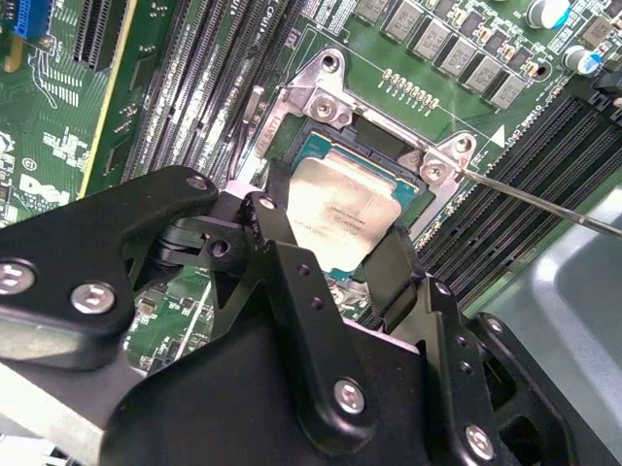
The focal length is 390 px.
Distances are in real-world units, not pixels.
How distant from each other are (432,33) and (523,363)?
3.82 inches

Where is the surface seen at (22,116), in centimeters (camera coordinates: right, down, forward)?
(-10.4, -4.2, 13.7)

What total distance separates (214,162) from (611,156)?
0.146m

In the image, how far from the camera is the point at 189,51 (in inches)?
4.87

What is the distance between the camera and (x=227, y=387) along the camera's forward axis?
0.203 feet

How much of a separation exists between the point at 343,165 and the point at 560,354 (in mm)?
108

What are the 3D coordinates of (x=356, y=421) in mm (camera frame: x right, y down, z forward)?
(7, 29, 58)

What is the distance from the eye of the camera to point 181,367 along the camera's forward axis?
6.2cm

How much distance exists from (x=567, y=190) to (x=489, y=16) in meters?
0.073

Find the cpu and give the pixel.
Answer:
(342,208)

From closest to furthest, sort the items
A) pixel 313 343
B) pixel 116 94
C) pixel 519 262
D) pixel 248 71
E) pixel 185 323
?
pixel 313 343
pixel 116 94
pixel 248 71
pixel 519 262
pixel 185 323

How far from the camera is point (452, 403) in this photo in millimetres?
73

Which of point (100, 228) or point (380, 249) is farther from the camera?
point (380, 249)

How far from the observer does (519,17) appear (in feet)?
0.386

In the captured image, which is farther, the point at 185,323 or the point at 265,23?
the point at 185,323

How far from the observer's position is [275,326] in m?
0.077

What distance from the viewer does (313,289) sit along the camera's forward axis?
8.1 cm

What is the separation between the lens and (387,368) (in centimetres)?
8.2
